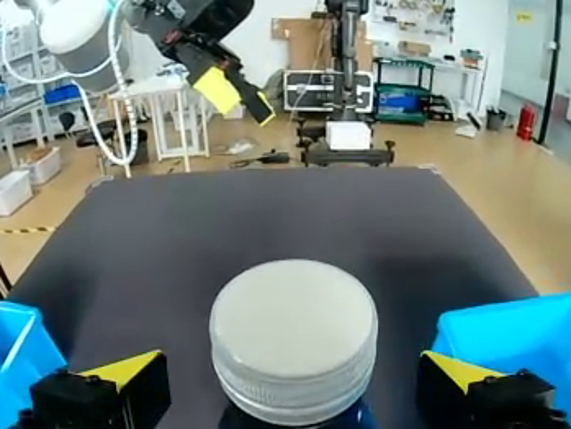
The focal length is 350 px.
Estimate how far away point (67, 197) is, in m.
2.152
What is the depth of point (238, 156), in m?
2.745
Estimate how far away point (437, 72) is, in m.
3.837
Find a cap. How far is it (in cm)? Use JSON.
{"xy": [292, 321], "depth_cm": 7.8}
